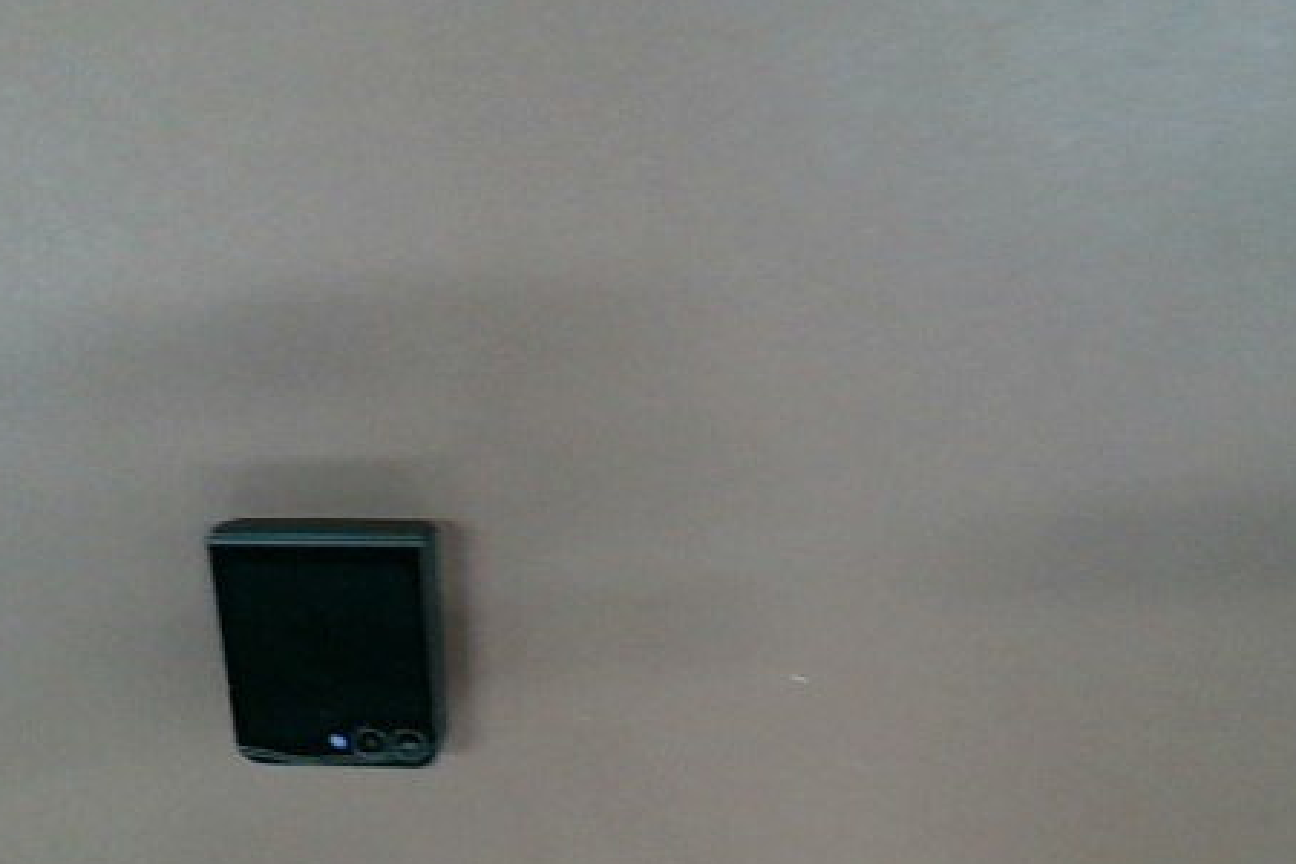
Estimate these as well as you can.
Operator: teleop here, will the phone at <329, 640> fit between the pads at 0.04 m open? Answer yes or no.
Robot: no
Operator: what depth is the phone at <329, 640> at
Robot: 0.363 m
